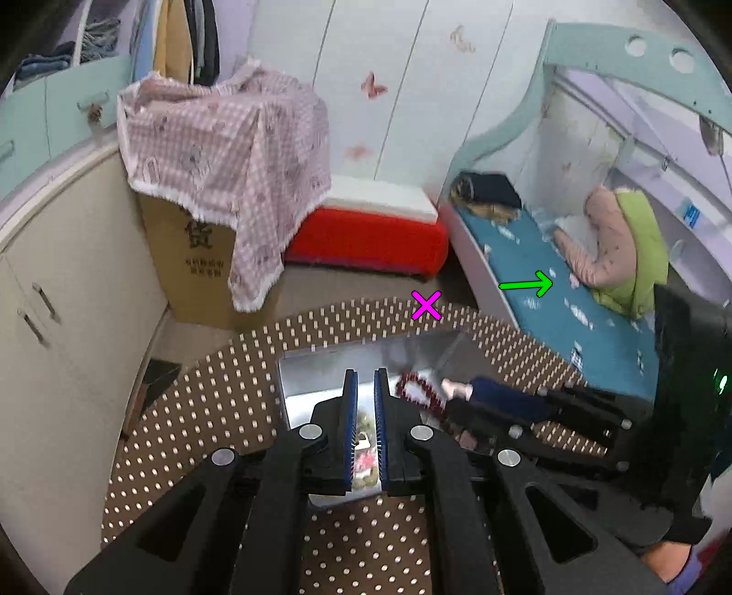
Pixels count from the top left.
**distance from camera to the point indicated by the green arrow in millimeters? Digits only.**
1007

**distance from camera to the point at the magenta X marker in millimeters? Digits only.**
327

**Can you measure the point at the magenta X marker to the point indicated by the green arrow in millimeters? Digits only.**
977

